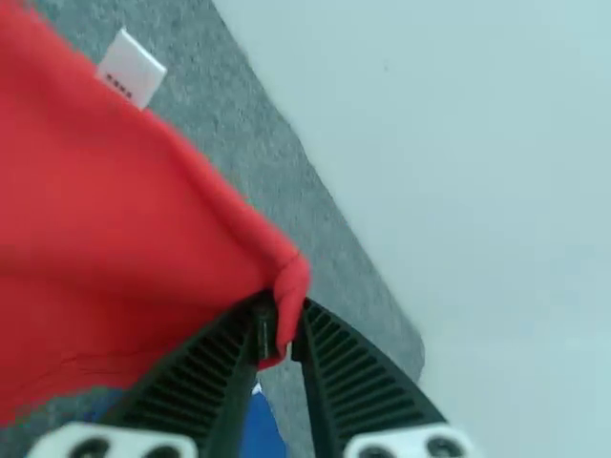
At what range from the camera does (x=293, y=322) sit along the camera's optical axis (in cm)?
12.1

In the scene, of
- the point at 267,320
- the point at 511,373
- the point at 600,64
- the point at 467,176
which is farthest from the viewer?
the point at 511,373

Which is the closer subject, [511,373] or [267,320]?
[267,320]

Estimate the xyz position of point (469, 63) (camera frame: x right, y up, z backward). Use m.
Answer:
(0.158, 0.152, -0.410)

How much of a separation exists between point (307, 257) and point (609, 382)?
0.425m

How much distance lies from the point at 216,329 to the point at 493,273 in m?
0.532

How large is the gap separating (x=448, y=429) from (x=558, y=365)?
0.631m

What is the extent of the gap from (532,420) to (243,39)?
1.956ft

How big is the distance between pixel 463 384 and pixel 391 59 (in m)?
0.473

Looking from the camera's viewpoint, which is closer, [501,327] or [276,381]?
[276,381]

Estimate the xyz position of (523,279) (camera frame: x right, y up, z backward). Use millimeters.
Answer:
(285, -70, -557)

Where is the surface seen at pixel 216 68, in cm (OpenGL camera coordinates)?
(-8.7, 16.1, -44.7)

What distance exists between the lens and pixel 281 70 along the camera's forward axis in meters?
0.475

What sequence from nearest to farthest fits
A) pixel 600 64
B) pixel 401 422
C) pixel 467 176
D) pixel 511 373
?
1. pixel 401 422
2. pixel 600 64
3. pixel 467 176
4. pixel 511 373

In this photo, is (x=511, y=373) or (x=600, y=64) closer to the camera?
(x=600, y=64)

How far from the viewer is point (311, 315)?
11.8 centimetres

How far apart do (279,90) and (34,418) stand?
381mm

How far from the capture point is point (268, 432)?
0.379m

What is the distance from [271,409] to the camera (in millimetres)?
397

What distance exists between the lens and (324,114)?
495 mm

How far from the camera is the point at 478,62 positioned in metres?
0.407

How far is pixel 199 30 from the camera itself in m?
0.438

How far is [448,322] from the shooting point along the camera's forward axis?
0.657m
